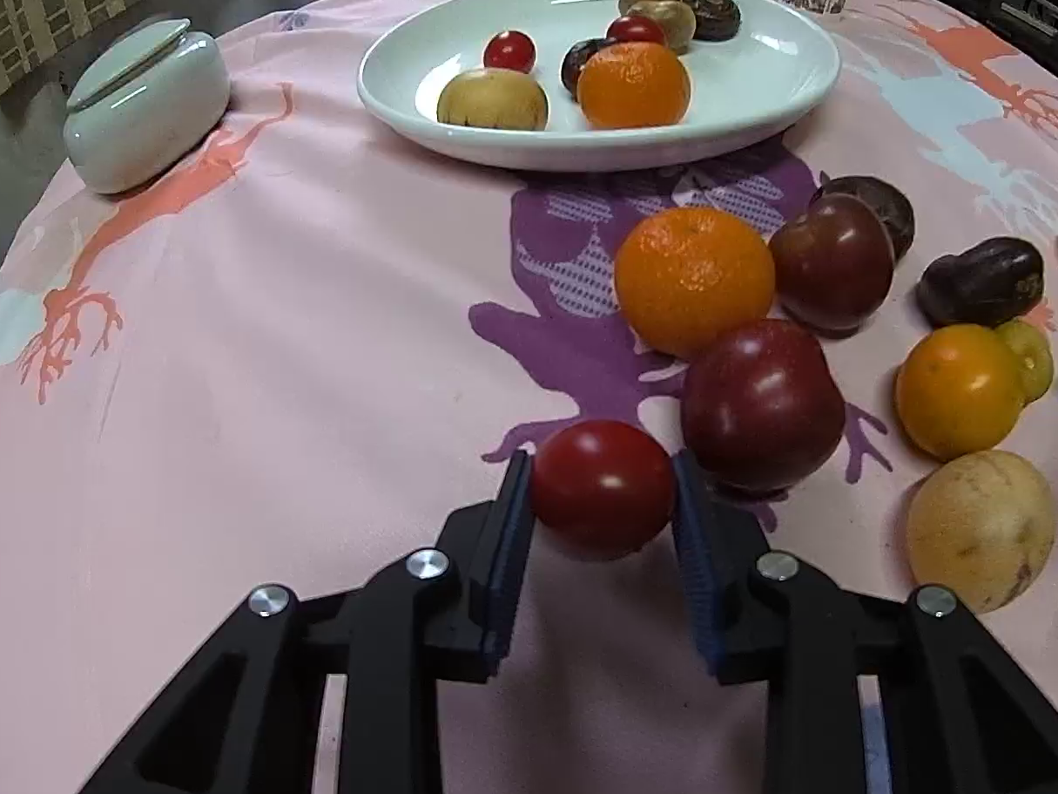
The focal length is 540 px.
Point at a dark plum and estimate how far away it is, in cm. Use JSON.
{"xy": [762, 407], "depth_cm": 10.9}
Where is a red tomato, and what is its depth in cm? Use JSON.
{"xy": [603, 500], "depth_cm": 10.3}
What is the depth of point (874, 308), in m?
0.15
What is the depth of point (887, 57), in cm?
30.1
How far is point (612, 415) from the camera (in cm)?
14.3
